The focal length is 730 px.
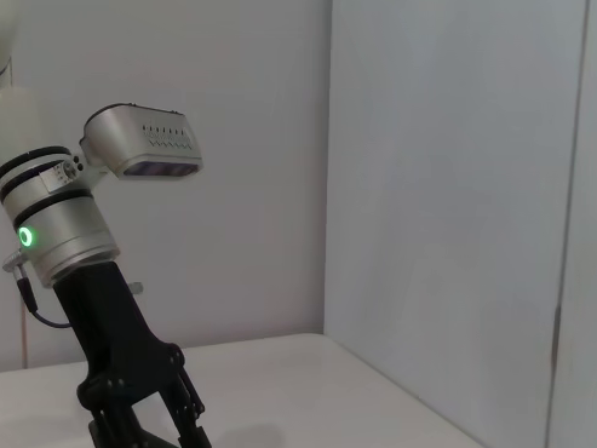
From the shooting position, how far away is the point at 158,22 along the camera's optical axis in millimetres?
838

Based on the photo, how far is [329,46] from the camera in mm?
921

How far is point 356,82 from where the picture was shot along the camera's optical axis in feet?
2.80

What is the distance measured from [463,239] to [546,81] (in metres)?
0.17

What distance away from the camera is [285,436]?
70.0 cm

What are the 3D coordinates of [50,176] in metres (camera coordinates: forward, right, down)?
(0.465, -0.159, -0.031)

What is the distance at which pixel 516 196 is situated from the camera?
0.62 metres

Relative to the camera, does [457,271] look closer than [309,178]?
Yes

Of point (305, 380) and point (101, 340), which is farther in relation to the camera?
point (305, 380)

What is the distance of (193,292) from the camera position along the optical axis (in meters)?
0.92

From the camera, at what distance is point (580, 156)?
55.3cm

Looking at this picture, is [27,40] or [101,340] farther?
[27,40]

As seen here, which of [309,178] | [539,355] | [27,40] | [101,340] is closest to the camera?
[101,340]

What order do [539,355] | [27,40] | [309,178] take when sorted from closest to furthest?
[539,355]
[27,40]
[309,178]

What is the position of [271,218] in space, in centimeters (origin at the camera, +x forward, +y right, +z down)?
(94.1, -3.4, -0.7)

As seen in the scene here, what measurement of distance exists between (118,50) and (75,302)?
0.45 meters

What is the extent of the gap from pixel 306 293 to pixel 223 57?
0.33 metres

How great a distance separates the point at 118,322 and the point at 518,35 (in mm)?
388

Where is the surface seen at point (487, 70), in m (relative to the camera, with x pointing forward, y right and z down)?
(0.639, 0.162, -0.132)

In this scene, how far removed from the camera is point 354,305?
900 millimetres

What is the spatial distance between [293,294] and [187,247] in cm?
16.2

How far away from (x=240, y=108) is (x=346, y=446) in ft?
1.39

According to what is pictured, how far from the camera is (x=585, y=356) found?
0.57m
